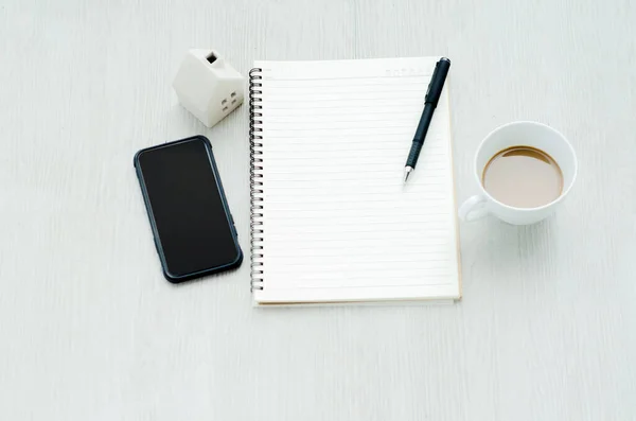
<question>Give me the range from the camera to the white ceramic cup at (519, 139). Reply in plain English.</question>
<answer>About 42.7 inches from the camera.</answer>
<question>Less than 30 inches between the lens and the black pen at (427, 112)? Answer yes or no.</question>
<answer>no</answer>
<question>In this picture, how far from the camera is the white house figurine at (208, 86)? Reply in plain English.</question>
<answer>Around 44.0 inches.</answer>
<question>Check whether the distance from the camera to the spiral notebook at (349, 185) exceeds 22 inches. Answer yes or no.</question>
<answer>yes</answer>
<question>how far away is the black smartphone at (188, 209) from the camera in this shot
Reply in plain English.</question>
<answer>Close to 44.4 inches.</answer>
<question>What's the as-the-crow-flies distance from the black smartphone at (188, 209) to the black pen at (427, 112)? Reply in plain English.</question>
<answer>That's roughly 10.2 inches.</answer>
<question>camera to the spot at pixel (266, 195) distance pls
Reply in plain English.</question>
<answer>44.3 inches, roughly.</answer>
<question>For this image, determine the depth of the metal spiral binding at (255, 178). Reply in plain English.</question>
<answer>That's 44.4 inches.</answer>
